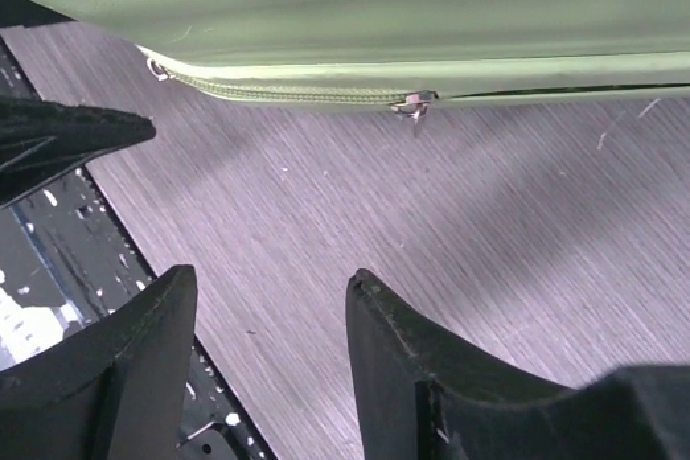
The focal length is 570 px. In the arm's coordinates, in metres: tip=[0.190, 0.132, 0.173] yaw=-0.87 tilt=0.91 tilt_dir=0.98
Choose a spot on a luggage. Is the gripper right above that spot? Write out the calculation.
Luggage: pixel (255, 27)
Going straight down, the gripper lands at: (375, 238)
Offset right in the image ≈ 0.006 m (measured in the arm's xy plane; from this camera angle, the point appears left of the landing spot)
Offset up in the image ≈ 0.058 m
Image right, in the arm's axes = (cos(yaw), sin(yaw)) = (cos(-0.87), sin(-0.87)) = (0.645, -0.764)
Image up, in the arm's axes = (-sin(yaw), cos(yaw)) = (0.764, 0.645)
Move = offset right · image right + offset up · image up = 0.006 · (0.645, -0.764) + 0.058 · (0.764, 0.645) = (0.048, 0.033) m
New position = tip + move = (0.190, 0.132) + (0.048, 0.033) = (0.238, 0.165) m
Distance to move = √(0.048² + 0.033²) = 0.058 m
Lined up (within 0.02 m)? 0.058 ≥ 0.02, so no
